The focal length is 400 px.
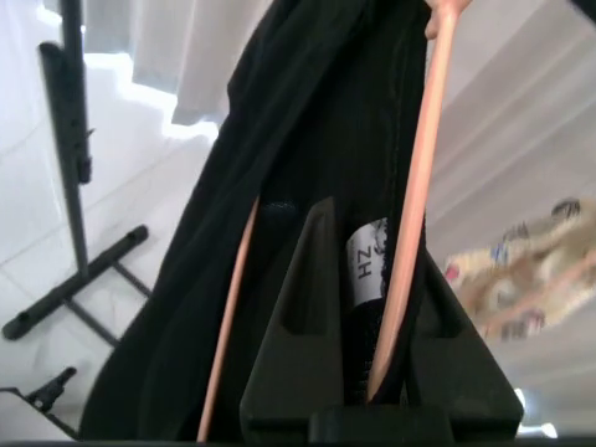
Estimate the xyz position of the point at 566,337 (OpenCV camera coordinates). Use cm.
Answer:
(78.9, 33.3, 112.5)

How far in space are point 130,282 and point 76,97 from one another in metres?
0.680

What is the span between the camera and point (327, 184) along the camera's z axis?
0.487ft

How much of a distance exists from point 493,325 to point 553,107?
67.7 centimetres

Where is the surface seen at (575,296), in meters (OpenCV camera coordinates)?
(0.208, 0.054, 0.286)

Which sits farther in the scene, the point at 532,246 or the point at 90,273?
the point at 90,273

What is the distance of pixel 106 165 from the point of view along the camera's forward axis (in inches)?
48.63

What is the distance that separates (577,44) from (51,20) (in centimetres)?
150.8

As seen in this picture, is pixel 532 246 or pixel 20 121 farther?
pixel 20 121

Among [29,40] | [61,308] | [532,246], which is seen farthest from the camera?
[29,40]

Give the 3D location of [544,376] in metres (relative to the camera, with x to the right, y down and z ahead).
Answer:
(0.833, 0.518, 1.300)

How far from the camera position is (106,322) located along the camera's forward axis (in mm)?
1056

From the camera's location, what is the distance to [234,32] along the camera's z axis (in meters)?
1.154

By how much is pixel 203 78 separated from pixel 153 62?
23.6 centimetres

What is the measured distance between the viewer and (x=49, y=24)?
4.412 feet

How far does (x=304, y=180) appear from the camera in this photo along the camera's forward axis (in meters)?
0.162

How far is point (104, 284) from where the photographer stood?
1.093 m

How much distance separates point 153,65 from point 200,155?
1.285ft

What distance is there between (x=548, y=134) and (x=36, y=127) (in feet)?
4.456

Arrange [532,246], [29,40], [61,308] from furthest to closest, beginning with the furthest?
[29,40], [61,308], [532,246]

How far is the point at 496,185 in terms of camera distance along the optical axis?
981mm

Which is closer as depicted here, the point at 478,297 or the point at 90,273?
the point at 478,297

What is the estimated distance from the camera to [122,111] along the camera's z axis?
4.350 ft
